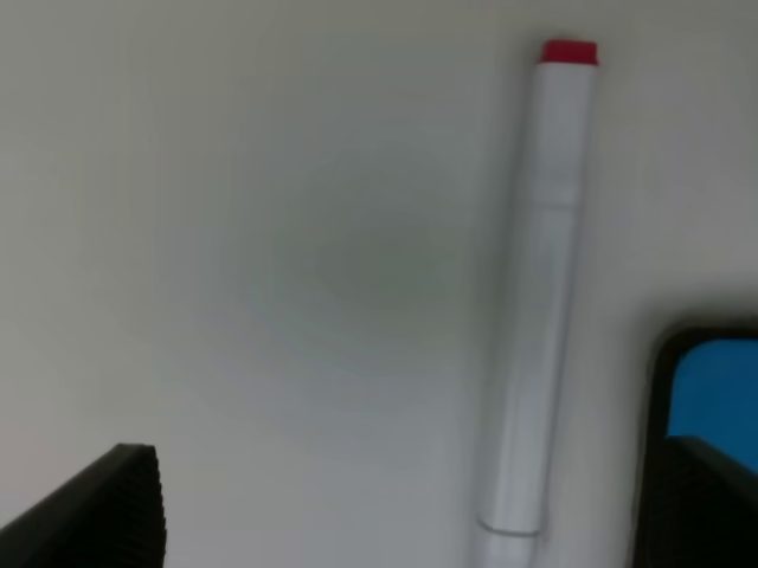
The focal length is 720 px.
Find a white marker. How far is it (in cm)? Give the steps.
Location: (546, 201)
Edges: (504, 301), (568, 309)
Apparent span = √((568 − 504)² + (309 − 301)²) = 64 px
Physical span ≈ 1.5 cm
Distance from the camera = focal length × physical span / apparent span = 720 × 1.5 / 64 = 16.9 cm
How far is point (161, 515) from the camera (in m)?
0.110
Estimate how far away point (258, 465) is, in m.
0.169
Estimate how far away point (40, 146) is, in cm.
15.8
